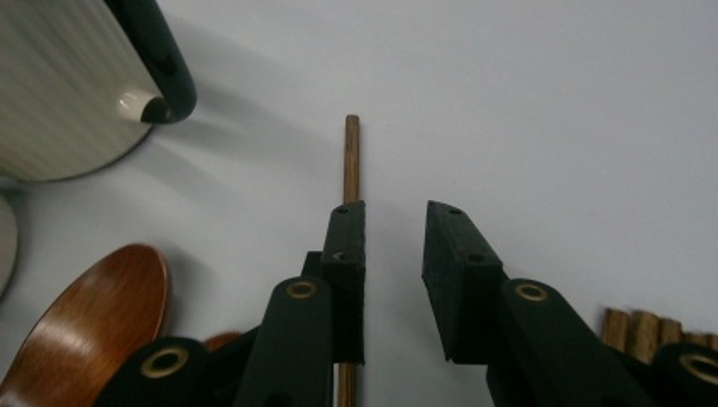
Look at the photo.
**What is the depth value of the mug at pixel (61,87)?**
From where the picture was taken, the mug at pixel (61,87) is about 123 millimetres away.

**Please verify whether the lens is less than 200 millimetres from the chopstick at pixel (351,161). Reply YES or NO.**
YES

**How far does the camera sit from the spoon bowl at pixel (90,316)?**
The spoon bowl at pixel (90,316) appears at a camera distance of 121 millimetres.

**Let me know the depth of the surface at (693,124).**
By my estimate, the surface at (693,124) is 168 millimetres from the camera.

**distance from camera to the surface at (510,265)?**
The surface at (510,265) appears at a camera distance of 139 millimetres.

